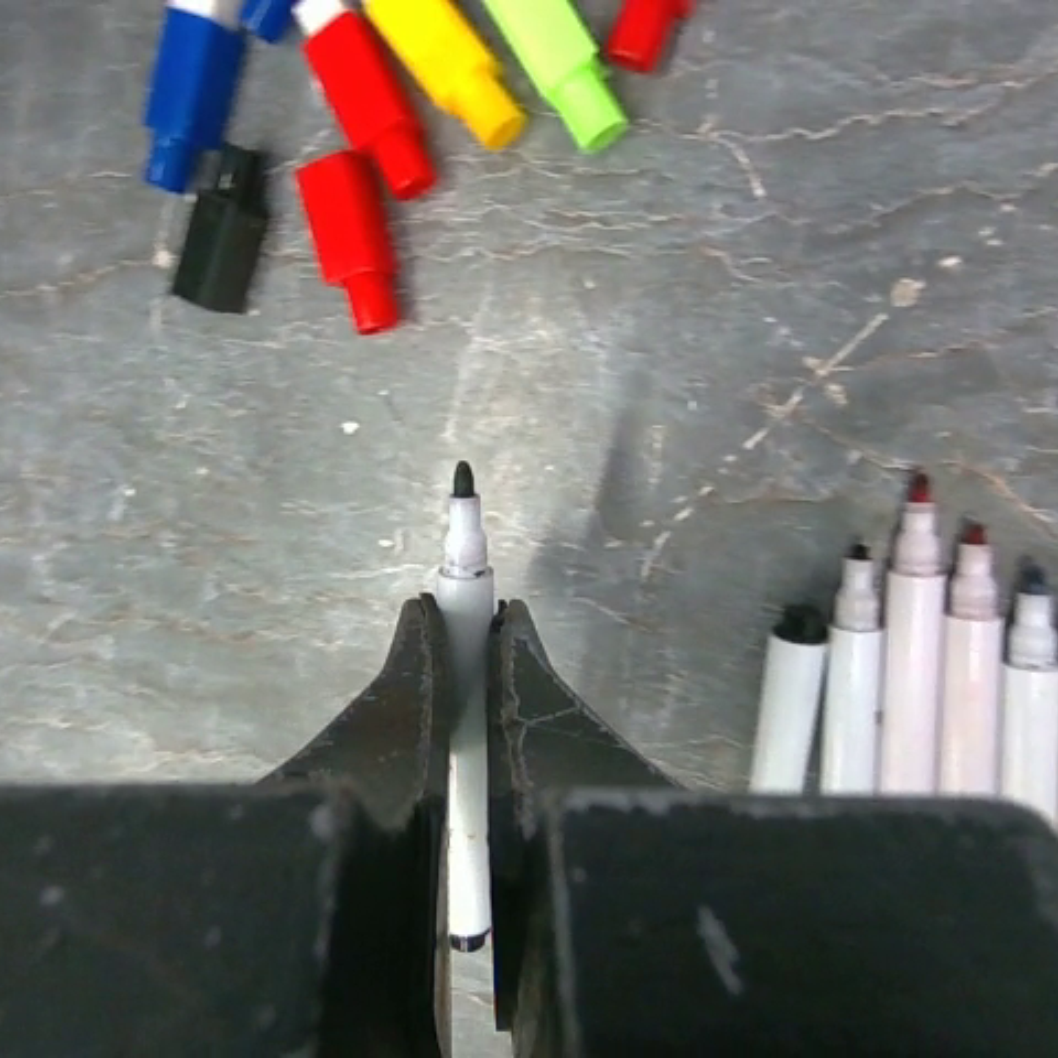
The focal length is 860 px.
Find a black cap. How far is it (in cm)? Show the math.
Pixel: (228, 225)
Opposite edges: (206, 307), (246, 148)
Apparent span = sqrt((246 - 206)^2 + (307 - 148)^2) = 164 px
Actual span: about 3.3 cm
Depth = focal length * actual span / apparent span = 860 * 3.3 / 164 = 17.3 cm
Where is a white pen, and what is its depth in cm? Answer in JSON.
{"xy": [468, 578], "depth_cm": 12.9}
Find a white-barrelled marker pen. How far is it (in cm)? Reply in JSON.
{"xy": [909, 770], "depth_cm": 14.9}
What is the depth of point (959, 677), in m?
0.144
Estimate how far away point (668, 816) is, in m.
0.034
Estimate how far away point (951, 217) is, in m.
0.141
